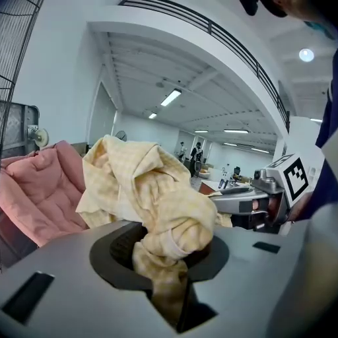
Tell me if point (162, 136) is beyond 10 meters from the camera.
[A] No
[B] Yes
A
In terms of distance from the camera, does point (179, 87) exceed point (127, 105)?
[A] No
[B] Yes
A
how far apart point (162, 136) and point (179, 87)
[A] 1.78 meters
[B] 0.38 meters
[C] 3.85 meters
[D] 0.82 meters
C
